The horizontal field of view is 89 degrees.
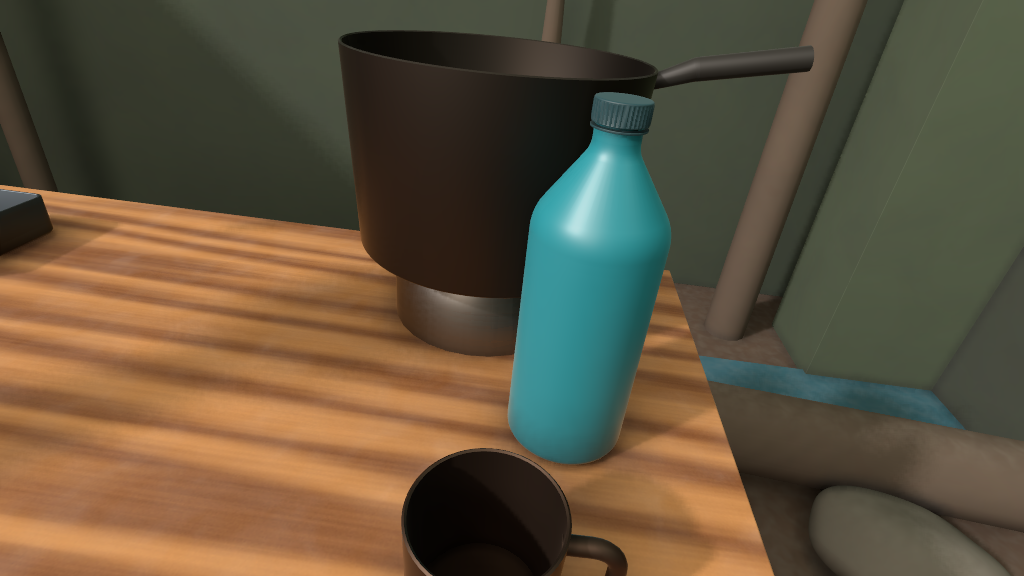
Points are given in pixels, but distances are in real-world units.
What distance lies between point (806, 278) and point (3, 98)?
11.604 ft

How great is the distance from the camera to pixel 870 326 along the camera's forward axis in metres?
2.008

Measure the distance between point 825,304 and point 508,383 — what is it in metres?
1.981

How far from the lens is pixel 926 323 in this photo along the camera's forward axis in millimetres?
1979

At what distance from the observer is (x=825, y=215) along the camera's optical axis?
2.149m

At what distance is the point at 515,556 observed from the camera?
0.352 m

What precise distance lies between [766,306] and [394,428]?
102.35 inches

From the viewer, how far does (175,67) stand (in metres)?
2.484

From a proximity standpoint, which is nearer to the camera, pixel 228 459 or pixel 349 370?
pixel 228 459

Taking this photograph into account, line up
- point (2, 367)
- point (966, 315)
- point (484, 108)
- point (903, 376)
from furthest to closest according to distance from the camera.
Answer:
point (903, 376) → point (966, 315) → point (2, 367) → point (484, 108)

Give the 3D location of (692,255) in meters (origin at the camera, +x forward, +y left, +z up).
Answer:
(2.691, -0.922, 0.166)

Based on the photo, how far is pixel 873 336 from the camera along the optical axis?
2.028 meters

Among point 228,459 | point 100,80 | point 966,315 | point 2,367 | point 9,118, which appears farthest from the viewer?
point 100,80

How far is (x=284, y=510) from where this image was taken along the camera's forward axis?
1.220 ft

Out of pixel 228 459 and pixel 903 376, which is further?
pixel 903 376

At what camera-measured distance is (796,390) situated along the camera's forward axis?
204.3cm

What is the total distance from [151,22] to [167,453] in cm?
276.3

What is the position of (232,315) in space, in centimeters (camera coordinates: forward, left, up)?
(56.6, 30.0, -3.0)

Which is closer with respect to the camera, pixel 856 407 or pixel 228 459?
pixel 228 459

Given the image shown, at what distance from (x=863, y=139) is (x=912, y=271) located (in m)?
0.513

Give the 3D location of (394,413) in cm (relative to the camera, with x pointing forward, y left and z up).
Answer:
(46.3, 10.3, -11.0)

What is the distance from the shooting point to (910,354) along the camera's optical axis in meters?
2.051

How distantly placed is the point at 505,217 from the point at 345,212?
2521 mm
